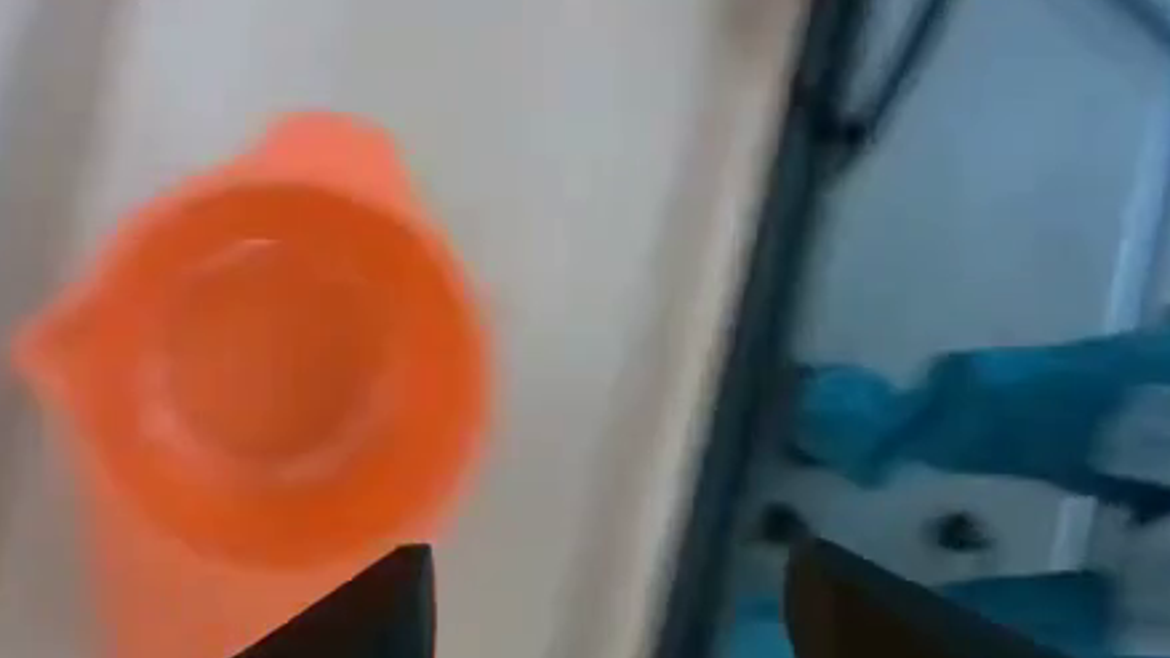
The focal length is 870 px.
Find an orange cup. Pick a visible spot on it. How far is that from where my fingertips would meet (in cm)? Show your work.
Where the fingertips would meet: at (611, 580), depth ≈ 11.0 cm
Orange cup: at (251, 366), depth ≈ 13.5 cm
Ahead = object depth - fingertip depth = 13.5 - 11.0 = 2.5 cm
Right of the fingertips ≈ -5.4 cm
Down from the fingertips ≈ -2.9 cm
Distance = √(ahead² + right² + down²) = √(2.5² + (-5.4)² + (-2.9)²) = 6.6 cm
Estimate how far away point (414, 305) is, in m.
0.136
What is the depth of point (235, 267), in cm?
12.8
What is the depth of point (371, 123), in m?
0.159
